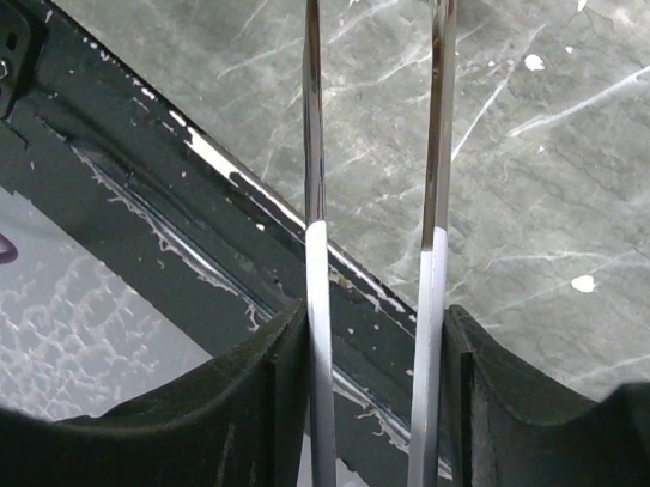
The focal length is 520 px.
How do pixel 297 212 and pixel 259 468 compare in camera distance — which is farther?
pixel 297 212

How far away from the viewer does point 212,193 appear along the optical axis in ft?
1.010

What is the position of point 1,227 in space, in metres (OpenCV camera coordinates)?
(-0.216, -0.010, 0.383)

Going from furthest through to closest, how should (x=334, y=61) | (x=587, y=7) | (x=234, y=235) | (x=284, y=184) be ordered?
(x=234, y=235) > (x=284, y=184) > (x=334, y=61) > (x=587, y=7)

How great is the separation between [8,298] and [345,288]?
262 mm

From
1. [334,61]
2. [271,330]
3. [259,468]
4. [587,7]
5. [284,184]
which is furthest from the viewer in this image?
[284,184]

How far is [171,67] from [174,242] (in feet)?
0.326

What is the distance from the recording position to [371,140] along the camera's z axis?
0.260 m

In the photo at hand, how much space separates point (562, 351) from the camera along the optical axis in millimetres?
253

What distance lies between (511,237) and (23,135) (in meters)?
0.299

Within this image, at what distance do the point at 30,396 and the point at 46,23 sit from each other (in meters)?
0.280

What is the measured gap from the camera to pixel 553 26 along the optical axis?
210mm

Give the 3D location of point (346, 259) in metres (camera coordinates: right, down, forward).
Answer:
(0.013, 0.009, 0.288)

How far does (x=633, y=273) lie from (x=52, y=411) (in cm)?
42.4

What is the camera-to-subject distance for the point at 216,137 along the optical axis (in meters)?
0.296

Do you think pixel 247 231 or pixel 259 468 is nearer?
pixel 259 468

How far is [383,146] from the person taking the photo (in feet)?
0.849

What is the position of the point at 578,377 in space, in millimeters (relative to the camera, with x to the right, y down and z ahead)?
(132, 70, 253)

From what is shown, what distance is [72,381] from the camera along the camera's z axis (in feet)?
1.340

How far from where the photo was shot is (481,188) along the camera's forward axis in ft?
0.802

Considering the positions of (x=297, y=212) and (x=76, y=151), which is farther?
(x=76, y=151)

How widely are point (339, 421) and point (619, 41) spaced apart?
251 mm

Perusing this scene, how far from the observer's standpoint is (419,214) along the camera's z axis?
0.262 m
